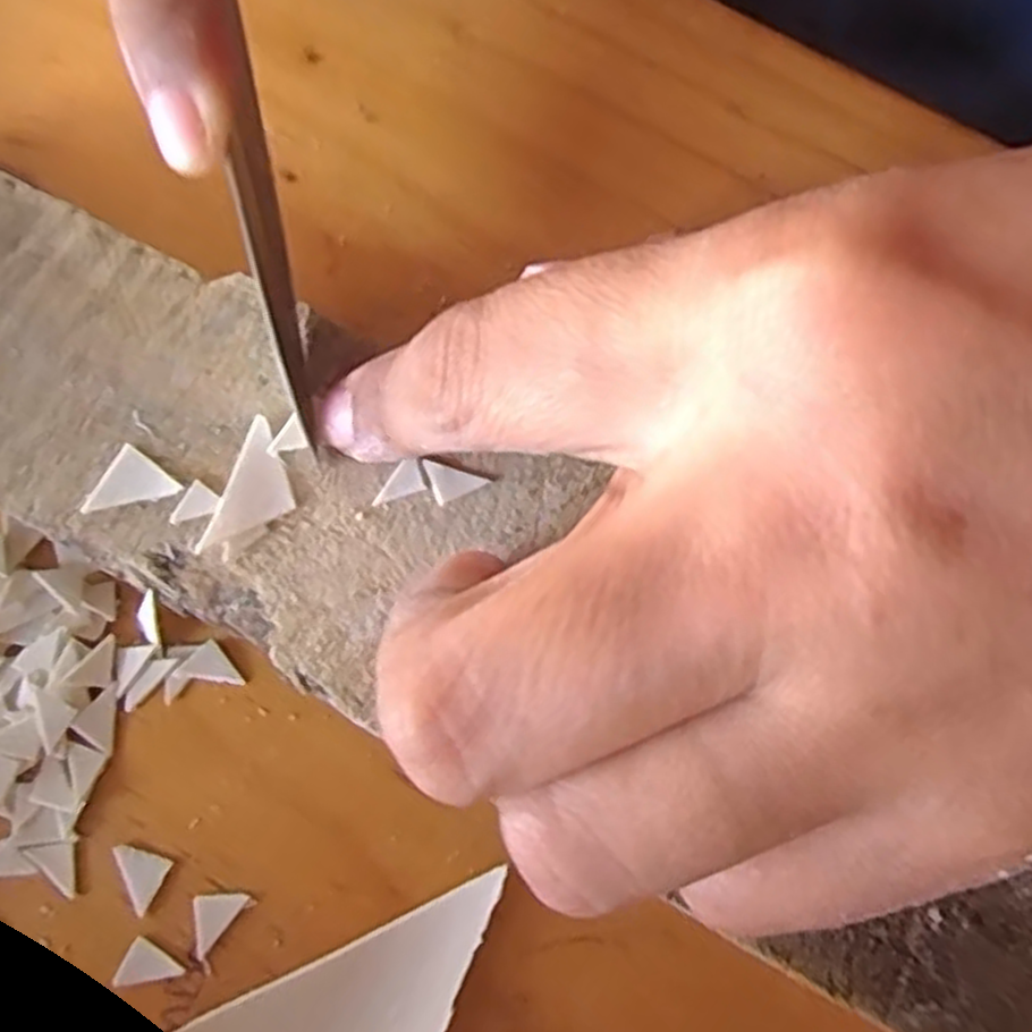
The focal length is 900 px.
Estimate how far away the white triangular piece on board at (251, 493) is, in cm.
14.4
